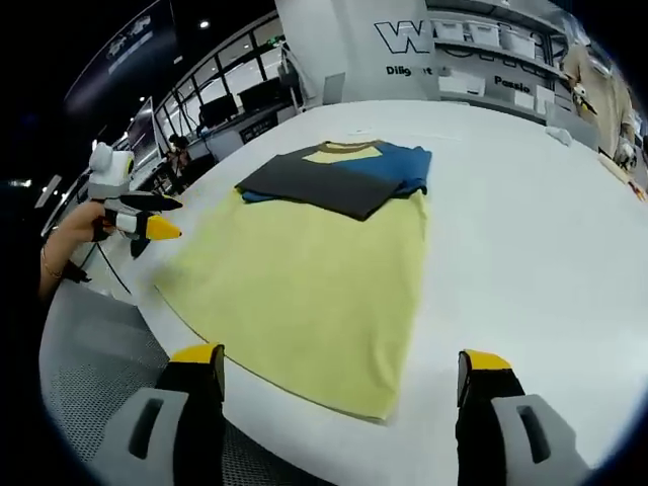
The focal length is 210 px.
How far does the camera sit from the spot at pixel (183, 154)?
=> about 282.7 centimetres
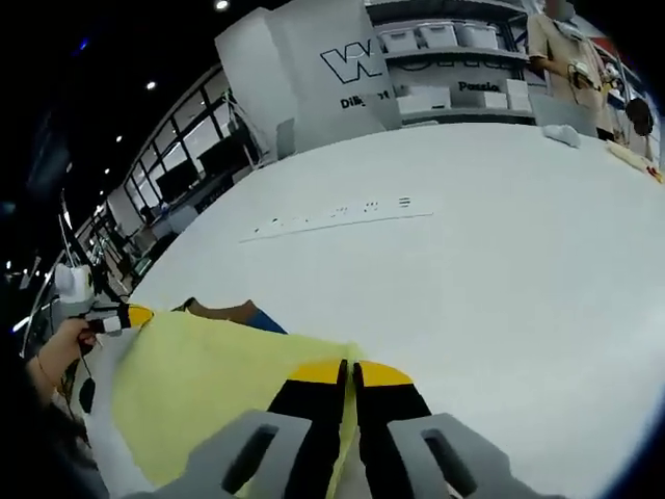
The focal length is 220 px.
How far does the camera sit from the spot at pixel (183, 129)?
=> about 263.4 centimetres
